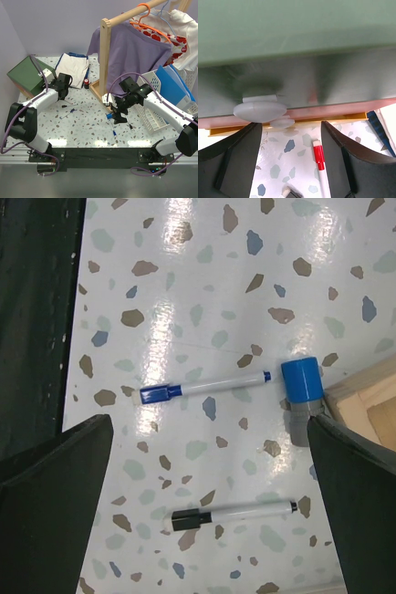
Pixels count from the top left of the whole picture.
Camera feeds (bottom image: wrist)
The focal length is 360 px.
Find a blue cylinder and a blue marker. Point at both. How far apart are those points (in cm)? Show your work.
Blue cylinder: pixel (303, 384), depth ≈ 26.2 cm
Blue marker: pixel (204, 385), depth ≈ 28.9 cm
Difference in the image plane ≈ 7.2 cm
Depth difference = 28.9 - 26.2 = 2.7 cm
Distance = √(difference in the image plane² + depth difference²) = √(7.2² + 2.7²) = 7.7 cm
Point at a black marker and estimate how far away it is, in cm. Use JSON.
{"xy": [232, 512], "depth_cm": 30.0}
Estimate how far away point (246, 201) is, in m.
0.275
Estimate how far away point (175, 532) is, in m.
0.311
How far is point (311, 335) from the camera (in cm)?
28.3
